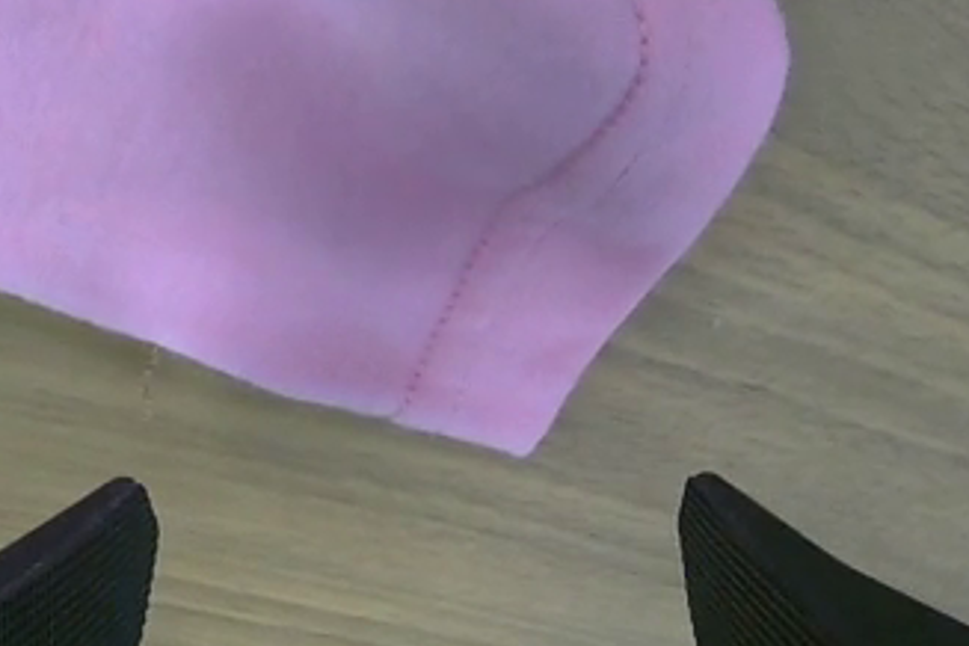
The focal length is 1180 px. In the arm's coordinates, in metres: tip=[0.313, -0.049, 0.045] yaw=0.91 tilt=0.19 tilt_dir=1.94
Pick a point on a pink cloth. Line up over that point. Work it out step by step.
Pink cloth: at (265, 1)
Where the gripper would land: (400, 383)
Error right in the image ≈ -0.012 m
Error up in the image ≈ 0.056 m
Image right, in the arm's axes = (cos(yaw), sin(yaw)) = (cos(0.91), sin(0.91)) = (0.614, 0.790)
Image up, in the arm's axes = (-sin(yaw), cos(yaw)) = (-0.790, 0.614)
Move = error right × image right + error up × image up = -0.012 × (0.614, 0.790) + 0.056 × (-0.790, 0.614) = (-0.052, 0.025) m
New position = tip + move = (0.313, -0.049) + (-0.052, 0.025) = (0.261, -0.024) m
Length of the move = √((-0.052)² + 0.025²) = 0.058 m
Lined up before the move (within 0.02 m)? 0.058 ≥ 0.02, so no
